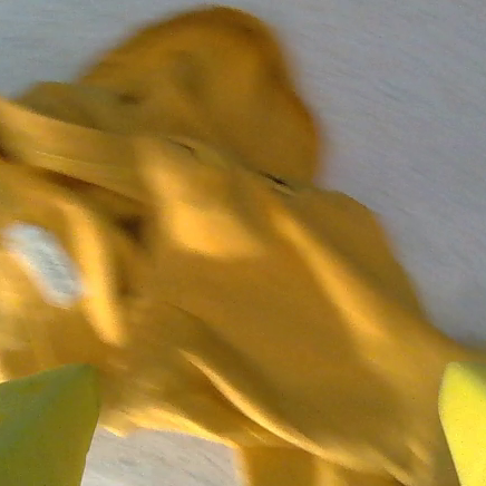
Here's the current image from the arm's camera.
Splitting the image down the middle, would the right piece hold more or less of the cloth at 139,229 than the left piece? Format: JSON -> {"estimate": "less"}
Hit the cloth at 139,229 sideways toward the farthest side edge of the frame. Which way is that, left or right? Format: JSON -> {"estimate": "right"}
